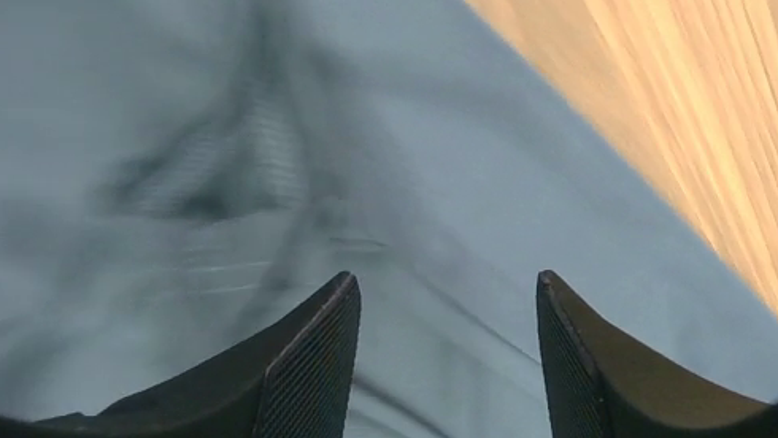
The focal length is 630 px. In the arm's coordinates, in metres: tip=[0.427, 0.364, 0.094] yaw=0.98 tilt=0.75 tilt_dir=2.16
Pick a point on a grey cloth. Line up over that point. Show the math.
Grey cloth: pixel (227, 100)
Spot straight below the gripper: (383, 225)
Offset right in the picture ≈ -0.048 m
Offset up in the picture ≈ 0.044 m
Picture right, in the arm's axes = (cos(yaw), sin(yaw)) = (cos(0.98), sin(0.98)) = (0.557, 0.830)
Picture up, in the arm's axes = (-sin(yaw), cos(yaw)) = (-0.830, 0.557)
Move = offset right × picture right + offset up × picture up = -0.048 × (0.557, 0.830) + 0.044 × (-0.830, 0.557) = (-0.063, -0.015) m
Goal = tip + move = (0.427, 0.364) + (-0.063, -0.015) = (0.364, 0.349) m
Distance to move = √((-0.063)² + (-0.015)²) = 0.065 m
Lined up already (within 0.02 m)? 0.065 ≥ 0.02, so no
